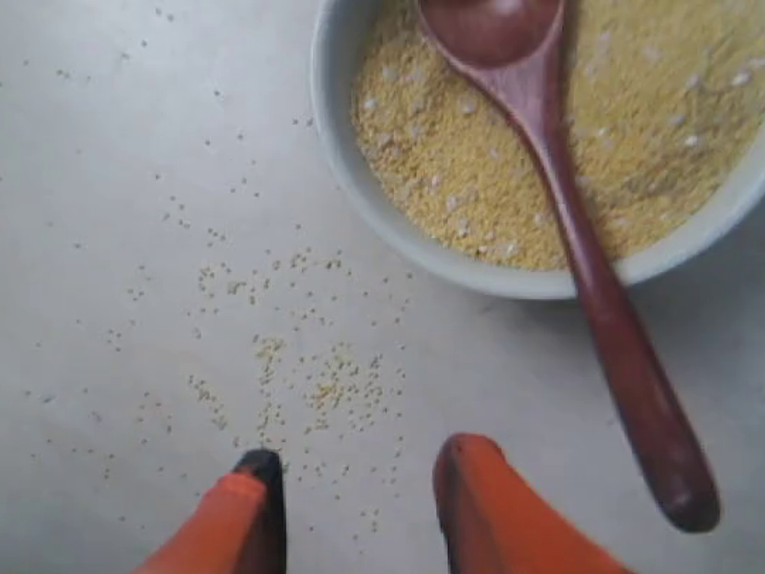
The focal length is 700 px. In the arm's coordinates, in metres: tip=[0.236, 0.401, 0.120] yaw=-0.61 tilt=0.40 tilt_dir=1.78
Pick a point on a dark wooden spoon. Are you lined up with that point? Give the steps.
Dark wooden spoon: pixel (503, 43)
Going straight down, the gripper lands at: (465, 379)
Gap right in the image: about 0.012 m
Gap up in the image: about 0.101 m
Image right, in the arm's axes = (cos(yaw), sin(yaw)) = (cos(-0.61), sin(-0.61)) = (0.820, -0.573)
Image up, in the arm's axes = (-sin(yaw), cos(yaw)) = (0.573, 0.820)
Move = gap right * image right + gap up * image up = 0.012 * (0.820, -0.573) + 0.101 * (0.573, 0.820) = (0.068, 0.076) m
Goal = tip + move = (0.236, 0.401) + (0.068, 0.076) = (0.304, 0.477) m
Distance to move = sqrt(0.068^2 + 0.076^2) = 0.102 m
Lined up (within 0.02 m)? 0.102 >= 0.02, so no
